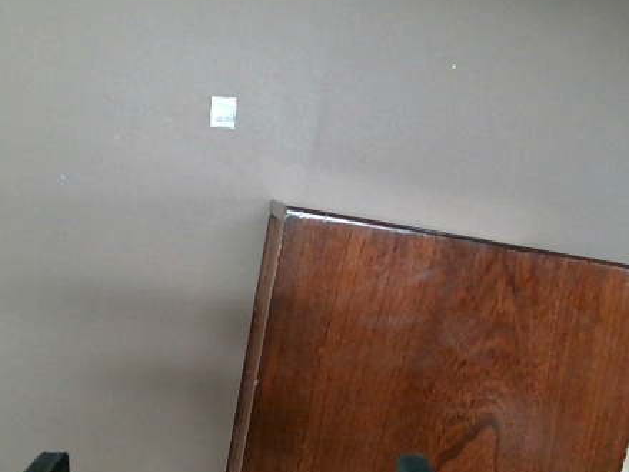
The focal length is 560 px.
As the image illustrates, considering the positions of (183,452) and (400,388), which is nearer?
(400,388)

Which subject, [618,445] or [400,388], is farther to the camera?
[618,445]

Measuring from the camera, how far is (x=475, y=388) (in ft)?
1.20

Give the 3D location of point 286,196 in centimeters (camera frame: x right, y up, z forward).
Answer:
(-2.9, 3.8, 54.9)

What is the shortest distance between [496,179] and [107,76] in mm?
395

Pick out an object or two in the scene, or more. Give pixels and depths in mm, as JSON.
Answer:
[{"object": "box lid", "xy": [433, 396], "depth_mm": 361}]

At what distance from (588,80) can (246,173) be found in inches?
13.92

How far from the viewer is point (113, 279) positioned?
1.746 ft

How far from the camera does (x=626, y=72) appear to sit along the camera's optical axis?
58.6 cm

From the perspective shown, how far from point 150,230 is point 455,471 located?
1.125ft

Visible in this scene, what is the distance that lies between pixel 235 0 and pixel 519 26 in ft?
0.91

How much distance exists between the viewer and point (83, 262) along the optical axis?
0.53 metres

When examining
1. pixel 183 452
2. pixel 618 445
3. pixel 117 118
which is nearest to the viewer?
pixel 618 445

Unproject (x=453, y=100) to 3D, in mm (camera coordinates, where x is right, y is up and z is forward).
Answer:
(136, 133, 564)

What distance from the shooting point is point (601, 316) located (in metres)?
0.37

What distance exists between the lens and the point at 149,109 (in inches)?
20.64

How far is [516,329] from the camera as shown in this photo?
0.36 m

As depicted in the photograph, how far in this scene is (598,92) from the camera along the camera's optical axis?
58.4 cm
